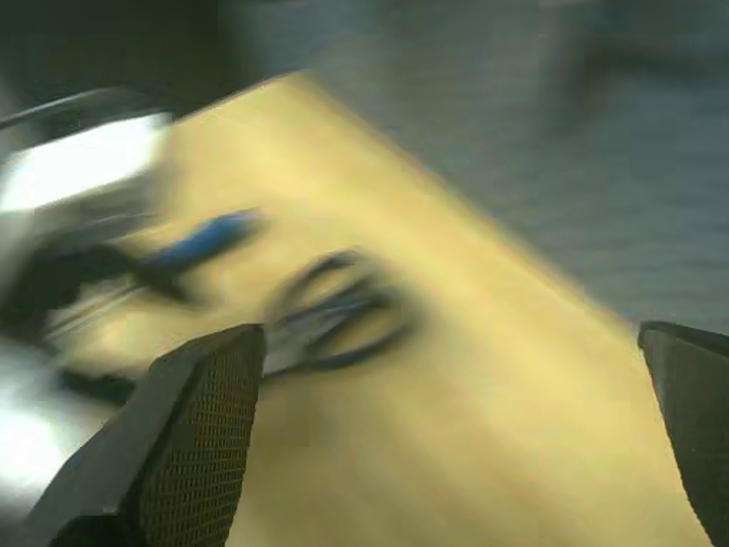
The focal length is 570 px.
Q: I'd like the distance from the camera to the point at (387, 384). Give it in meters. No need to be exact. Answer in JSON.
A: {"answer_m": 0.33}
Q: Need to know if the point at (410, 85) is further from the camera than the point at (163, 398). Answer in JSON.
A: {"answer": true}
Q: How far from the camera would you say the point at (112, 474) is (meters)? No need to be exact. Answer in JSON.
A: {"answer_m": 0.06}
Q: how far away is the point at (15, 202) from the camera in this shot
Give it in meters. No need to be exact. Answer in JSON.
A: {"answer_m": 0.20}
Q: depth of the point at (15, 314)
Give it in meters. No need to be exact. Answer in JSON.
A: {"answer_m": 0.23}
